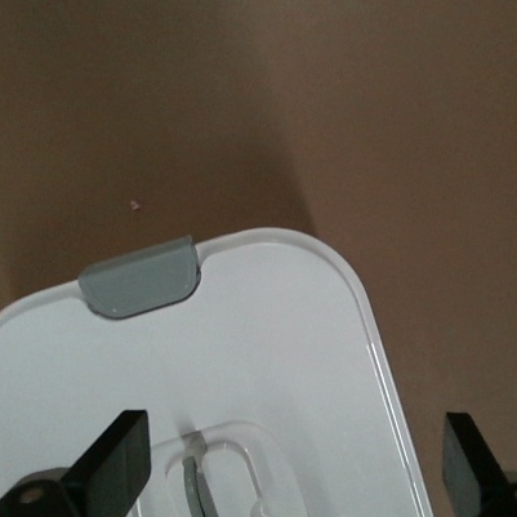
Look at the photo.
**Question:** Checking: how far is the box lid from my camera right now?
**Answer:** 28.3 centimeters

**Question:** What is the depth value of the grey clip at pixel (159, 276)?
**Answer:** 27.0 centimeters

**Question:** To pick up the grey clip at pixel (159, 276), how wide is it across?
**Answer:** 3.2 centimeters

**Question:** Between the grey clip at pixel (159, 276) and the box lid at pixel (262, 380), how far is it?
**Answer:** 8.2 centimeters

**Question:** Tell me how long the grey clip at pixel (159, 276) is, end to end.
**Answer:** 6.3 centimeters

